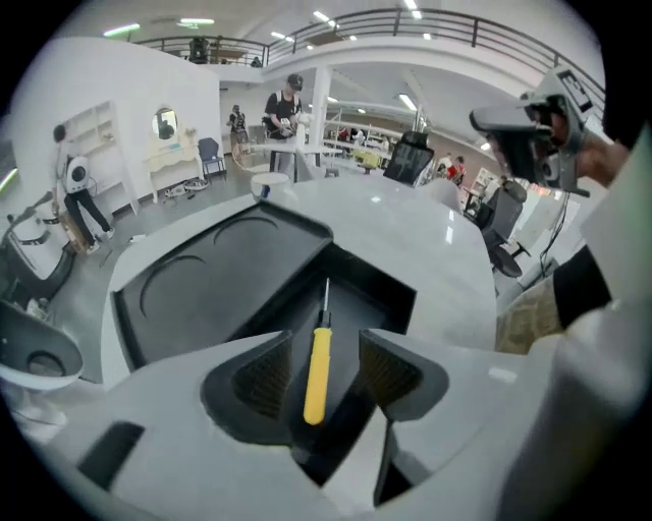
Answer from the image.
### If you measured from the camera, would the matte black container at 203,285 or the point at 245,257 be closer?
the matte black container at 203,285

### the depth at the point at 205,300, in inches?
4.5 inches

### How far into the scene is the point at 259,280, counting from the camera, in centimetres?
14.0 centimetres

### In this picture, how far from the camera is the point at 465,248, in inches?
15.0 inches

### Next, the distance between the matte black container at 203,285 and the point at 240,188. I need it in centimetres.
274.1 centimetres

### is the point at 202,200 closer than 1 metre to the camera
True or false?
false

